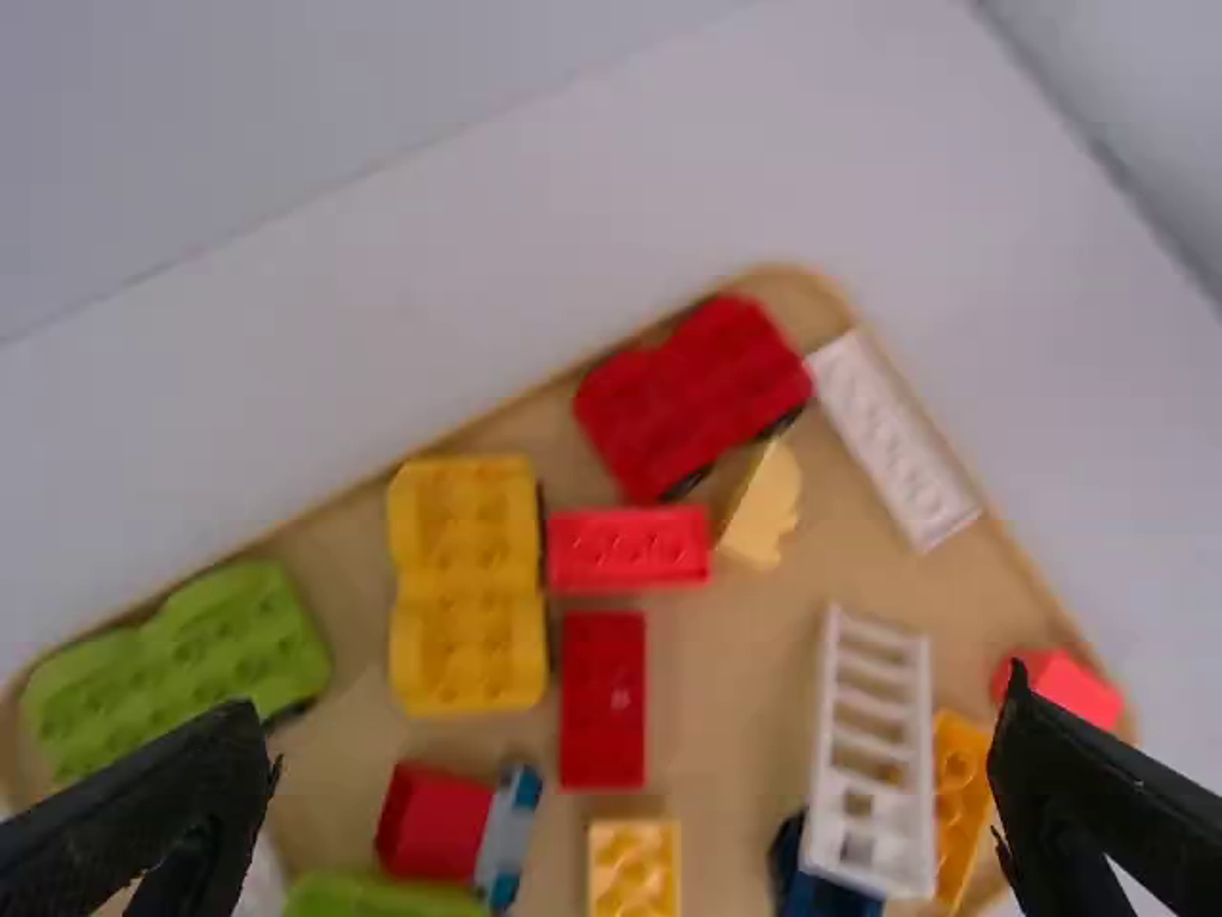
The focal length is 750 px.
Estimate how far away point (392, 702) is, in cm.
28.8
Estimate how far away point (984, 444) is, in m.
0.342
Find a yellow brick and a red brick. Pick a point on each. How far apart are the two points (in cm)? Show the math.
Yellow brick: at (631, 870), depth ≈ 26.1 cm
Red brick: at (606, 702), depth ≈ 27.7 cm
Gap in the image plane ≈ 5.5 cm
Depth gap = 27.7 - 26.1 = 1.6 cm
Total distance = sqrt(gap in the image plane^2 + depth gap^2) = sqrt(5.5^2 + 1.6^2) = 5.7 cm
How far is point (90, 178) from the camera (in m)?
0.326
